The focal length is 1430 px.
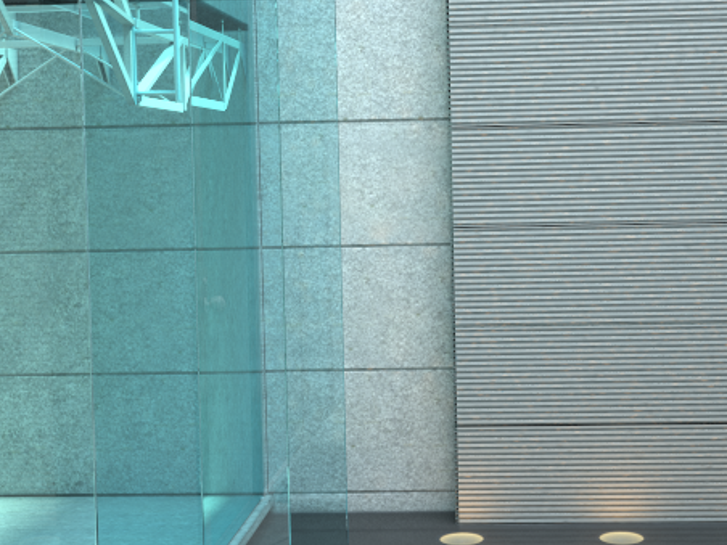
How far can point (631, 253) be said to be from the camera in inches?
172

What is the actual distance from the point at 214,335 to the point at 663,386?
204 centimetres

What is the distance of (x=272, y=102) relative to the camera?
2715 mm

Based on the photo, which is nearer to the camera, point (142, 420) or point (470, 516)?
point (142, 420)

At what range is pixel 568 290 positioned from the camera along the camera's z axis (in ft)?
14.4

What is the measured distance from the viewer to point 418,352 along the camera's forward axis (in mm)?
4634

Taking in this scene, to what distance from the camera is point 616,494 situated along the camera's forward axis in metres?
4.43

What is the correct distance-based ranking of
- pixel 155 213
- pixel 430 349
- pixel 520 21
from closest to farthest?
pixel 155 213, pixel 520 21, pixel 430 349

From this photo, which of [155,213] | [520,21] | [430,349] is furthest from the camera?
[430,349]

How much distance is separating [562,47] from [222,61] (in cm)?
186

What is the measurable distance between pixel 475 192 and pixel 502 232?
15 cm

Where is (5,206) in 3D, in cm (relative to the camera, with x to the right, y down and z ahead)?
(-58, -11, 233)

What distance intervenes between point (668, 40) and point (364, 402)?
1508 mm

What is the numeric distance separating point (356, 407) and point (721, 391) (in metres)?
1.17

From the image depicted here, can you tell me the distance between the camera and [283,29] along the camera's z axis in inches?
143

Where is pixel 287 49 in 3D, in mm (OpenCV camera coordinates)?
(-195, -573, 3649)

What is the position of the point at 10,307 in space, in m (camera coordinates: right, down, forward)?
(-0.57, 0.06, 2.35)

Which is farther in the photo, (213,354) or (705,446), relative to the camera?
(705,446)

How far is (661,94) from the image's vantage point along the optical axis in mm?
4319

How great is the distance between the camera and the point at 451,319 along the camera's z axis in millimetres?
4614

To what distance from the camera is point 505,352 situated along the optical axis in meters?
4.43

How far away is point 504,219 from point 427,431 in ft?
2.50
